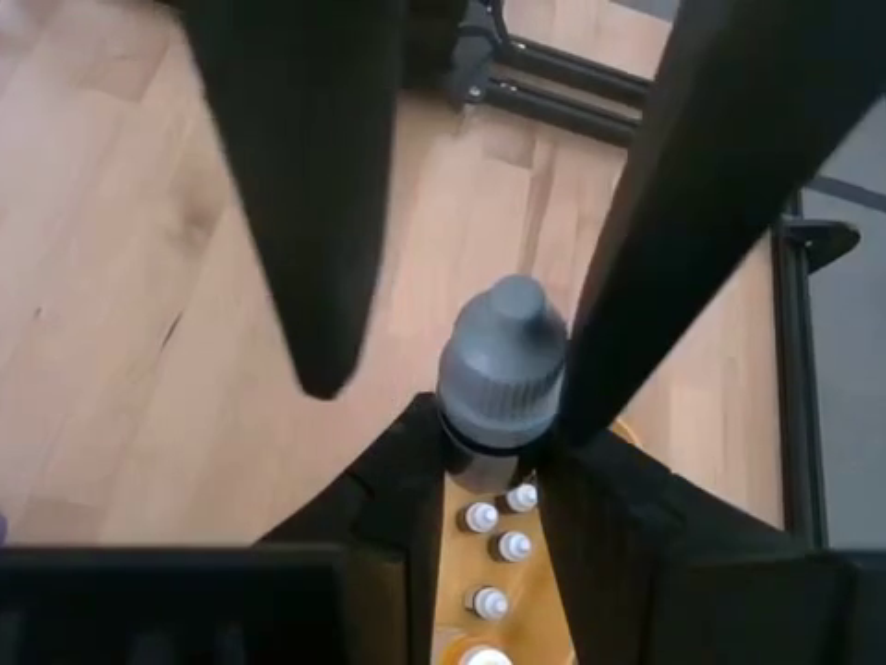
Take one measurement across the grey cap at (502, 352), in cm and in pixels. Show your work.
Real size ≈ 2.6 cm
Endpoints: (489, 446), (514, 276)
Size in the image = √((514 - 489)² + (446 - 276)²) = 172 px
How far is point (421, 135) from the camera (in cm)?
52.5
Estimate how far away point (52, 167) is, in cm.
44.5
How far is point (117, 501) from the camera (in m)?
0.372
